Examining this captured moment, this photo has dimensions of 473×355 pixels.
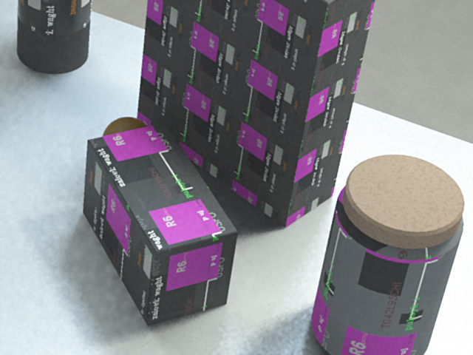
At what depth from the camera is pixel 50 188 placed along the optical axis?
112.0 cm

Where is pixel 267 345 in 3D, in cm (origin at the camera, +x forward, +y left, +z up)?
(102.6, -2.1, -11.6)

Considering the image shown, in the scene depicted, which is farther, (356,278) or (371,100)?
(371,100)

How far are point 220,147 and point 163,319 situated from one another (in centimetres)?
16.2

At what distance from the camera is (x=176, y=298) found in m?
1.020

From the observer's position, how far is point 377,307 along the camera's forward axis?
3.184 feet

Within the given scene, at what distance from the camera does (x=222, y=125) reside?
1.115 metres

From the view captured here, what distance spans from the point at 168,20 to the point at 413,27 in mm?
1921

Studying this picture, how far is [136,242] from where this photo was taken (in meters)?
1.009

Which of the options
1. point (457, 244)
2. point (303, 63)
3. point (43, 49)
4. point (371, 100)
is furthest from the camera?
point (371, 100)

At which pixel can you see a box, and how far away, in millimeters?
(158, 223), 999 millimeters

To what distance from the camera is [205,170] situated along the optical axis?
3.791 feet

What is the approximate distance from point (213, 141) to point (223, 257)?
14.3cm

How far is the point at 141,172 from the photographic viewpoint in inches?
40.77

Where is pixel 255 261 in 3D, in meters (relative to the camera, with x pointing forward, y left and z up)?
(1.087, -0.014, -0.062)

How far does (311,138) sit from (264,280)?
0.355ft

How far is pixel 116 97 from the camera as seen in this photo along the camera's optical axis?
121.0 cm

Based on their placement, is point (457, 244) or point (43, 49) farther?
point (43, 49)
